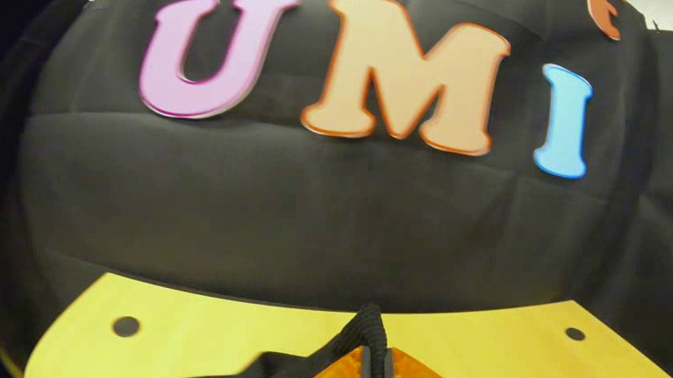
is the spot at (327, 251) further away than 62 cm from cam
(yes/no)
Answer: No
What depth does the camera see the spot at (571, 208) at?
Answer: Roughly 46.1 cm
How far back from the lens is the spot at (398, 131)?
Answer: Roughly 45.4 cm
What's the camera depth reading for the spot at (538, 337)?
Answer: Roughly 38.0 cm
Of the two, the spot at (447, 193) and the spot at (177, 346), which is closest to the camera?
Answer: The spot at (177, 346)
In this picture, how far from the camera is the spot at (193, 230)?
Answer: Roughly 46.8 cm
